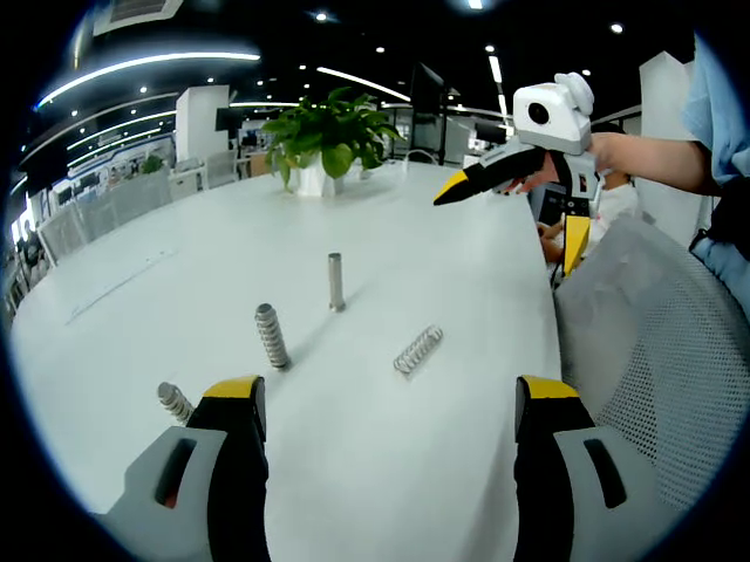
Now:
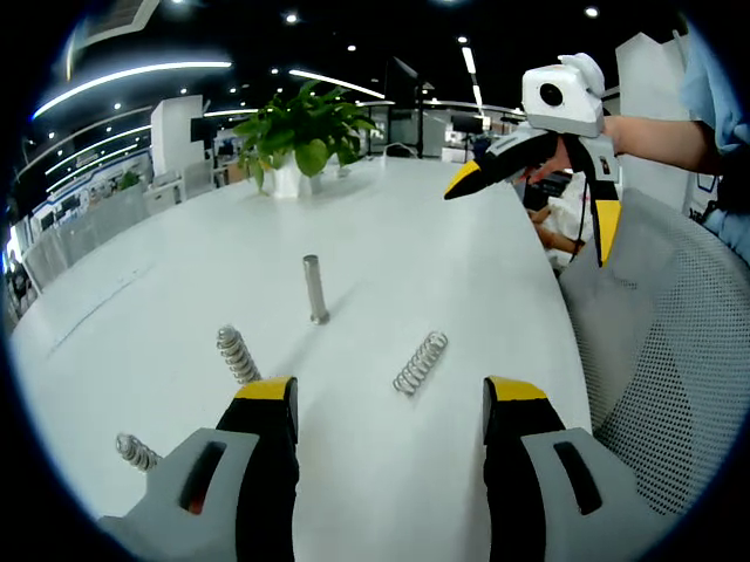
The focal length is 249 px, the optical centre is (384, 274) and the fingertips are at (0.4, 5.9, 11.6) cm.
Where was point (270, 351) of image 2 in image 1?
[292, 333]
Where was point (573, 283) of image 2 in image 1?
[566, 296]
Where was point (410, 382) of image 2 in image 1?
[407, 364]
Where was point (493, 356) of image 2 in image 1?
[482, 351]
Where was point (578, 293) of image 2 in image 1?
[570, 305]
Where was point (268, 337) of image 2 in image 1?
[292, 320]
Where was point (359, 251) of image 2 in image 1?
[375, 251]
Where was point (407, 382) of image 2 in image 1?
[405, 363]
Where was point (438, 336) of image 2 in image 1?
[435, 330]
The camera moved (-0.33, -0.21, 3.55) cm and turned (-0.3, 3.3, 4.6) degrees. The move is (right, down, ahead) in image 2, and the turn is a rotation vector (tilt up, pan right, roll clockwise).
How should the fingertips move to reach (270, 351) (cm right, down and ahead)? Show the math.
Same point in image 1: (292, 333)
Lens distortion: too large to triangulate
Depth by eye ~ 17.1 cm
Right of the camera ~ -8.9 cm
Down from the camera ~ 6.0 cm
From the fingertips = (right, down, depth) - fingertips = (-8.9, 6.0, 17.1) - (0.4, 5.9, 11.6) = (-9.3, 0.1, 5.5) cm
Would closing now pinch that exact spot? no
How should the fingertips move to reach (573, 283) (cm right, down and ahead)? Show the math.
Same point in image 1: (566, 296)
Lens distortion: too large to triangulate
Depth by eye ~ 23.2 cm
Right of the camera ~ 22.3 cm
Down from the camera ~ 1.2 cm
From the fingertips = (right, down, depth) - fingertips = (22.3, 1.2, 23.2) - (0.4, 5.9, 11.6) = (21.9, -4.7, 11.6) cm
Would closing now pinch that exact spot? no
